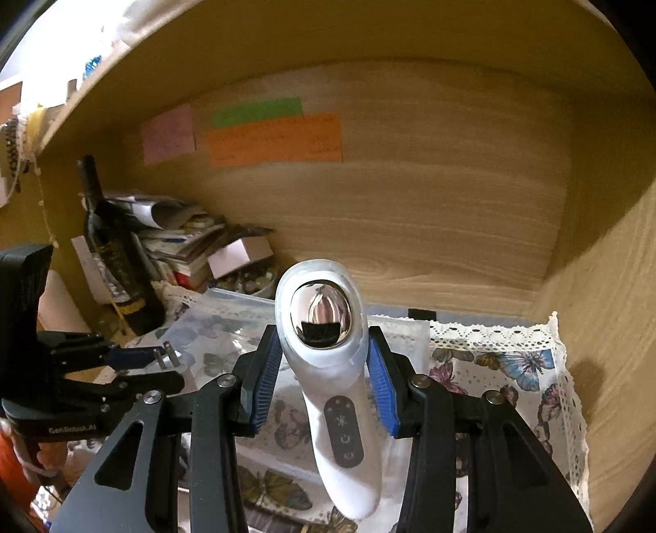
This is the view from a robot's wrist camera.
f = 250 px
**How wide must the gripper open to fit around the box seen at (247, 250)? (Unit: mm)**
About 36 millimeters across.

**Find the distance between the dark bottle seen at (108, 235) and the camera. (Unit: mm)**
Around 251 millimeters.

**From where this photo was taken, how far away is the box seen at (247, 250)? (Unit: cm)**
Roughly 33 centimeters from the viewpoint.

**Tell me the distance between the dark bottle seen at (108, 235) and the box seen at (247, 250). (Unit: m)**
~0.21 meters

